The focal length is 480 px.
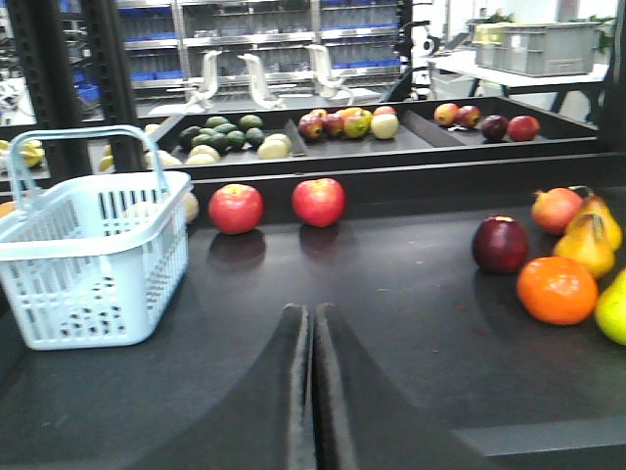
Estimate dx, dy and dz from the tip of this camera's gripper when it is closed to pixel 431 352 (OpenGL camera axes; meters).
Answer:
(0.137, -0.118, -0.424)

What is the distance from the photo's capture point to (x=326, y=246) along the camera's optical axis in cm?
82.8

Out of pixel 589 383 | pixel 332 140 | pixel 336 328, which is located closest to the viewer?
pixel 336 328

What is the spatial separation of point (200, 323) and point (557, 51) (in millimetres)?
2133

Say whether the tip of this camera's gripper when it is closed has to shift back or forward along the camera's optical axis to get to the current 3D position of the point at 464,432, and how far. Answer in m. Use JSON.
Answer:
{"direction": "forward", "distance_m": 0.319}

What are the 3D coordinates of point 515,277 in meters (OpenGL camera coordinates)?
(0.293, -0.080, -0.690)

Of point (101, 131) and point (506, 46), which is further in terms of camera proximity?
point (506, 46)

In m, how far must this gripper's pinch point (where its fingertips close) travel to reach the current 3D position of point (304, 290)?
0.573

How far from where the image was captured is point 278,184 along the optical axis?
0.984 m

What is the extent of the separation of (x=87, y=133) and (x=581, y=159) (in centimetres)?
92.4

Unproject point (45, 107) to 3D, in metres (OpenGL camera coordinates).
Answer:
(-0.514, 0.222, -0.950)

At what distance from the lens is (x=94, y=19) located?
89.6cm

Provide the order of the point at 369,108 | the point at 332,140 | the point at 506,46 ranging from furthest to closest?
the point at 506,46 > the point at 369,108 > the point at 332,140

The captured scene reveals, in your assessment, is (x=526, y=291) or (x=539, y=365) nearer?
(x=539, y=365)

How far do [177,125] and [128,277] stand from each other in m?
1.140

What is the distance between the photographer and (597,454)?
411 millimetres

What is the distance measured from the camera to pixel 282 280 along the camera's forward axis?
0.722 meters

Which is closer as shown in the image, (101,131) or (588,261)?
(101,131)

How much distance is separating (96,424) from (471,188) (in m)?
0.809

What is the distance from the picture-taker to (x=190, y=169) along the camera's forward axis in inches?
42.35

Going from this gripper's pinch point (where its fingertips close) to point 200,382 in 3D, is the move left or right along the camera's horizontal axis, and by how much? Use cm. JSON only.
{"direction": "left", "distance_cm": 11.7}

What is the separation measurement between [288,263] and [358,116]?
0.896 m

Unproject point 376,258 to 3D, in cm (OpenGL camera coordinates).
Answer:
(10.6, -6.0, -76.8)

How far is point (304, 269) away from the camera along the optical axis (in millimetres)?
748

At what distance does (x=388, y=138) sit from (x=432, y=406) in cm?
115.4

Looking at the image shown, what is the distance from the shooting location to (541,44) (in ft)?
6.939

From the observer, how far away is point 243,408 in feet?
0.238
